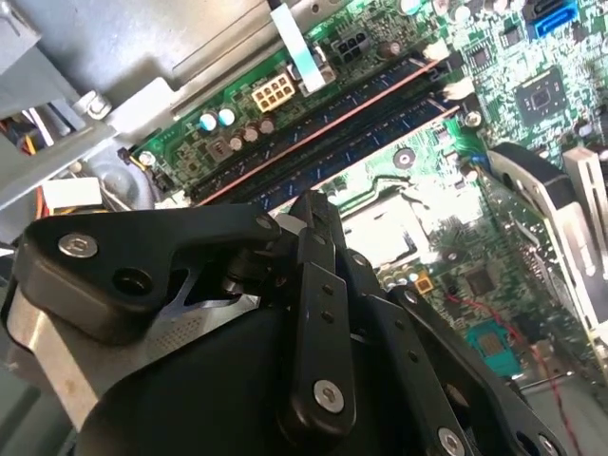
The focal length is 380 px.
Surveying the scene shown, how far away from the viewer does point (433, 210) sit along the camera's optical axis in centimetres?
21.9

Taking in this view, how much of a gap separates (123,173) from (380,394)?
20.0 cm

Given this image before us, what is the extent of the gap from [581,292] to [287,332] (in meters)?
0.148

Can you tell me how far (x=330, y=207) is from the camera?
15.0cm

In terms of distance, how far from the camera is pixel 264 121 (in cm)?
18.0

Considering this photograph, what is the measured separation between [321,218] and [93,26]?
0.512ft

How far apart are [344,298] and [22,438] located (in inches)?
7.54

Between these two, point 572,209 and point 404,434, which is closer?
point 404,434

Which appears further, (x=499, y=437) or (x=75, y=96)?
(x=75, y=96)

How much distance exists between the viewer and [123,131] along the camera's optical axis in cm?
20.2

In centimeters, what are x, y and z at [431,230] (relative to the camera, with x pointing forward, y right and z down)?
(22.6, 7.8, 0.2)

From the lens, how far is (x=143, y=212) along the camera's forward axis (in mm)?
87

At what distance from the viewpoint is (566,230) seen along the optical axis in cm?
14.5

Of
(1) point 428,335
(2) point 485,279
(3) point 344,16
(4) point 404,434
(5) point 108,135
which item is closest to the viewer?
(4) point 404,434

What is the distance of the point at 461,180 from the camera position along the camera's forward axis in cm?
21.0

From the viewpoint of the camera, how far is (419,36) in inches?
6.78

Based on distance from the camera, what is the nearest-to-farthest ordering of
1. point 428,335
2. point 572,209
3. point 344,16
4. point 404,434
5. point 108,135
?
point 404,434
point 428,335
point 572,209
point 344,16
point 108,135

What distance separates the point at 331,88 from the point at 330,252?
103mm

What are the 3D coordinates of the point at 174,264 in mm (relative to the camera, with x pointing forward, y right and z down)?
(86, -29, 9)

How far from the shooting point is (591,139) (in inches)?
7.72

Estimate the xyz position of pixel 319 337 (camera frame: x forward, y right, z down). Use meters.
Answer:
(0.074, 0.003, 0.022)

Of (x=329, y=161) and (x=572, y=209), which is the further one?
(x=329, y=161)

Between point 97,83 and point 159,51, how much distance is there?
0.039m
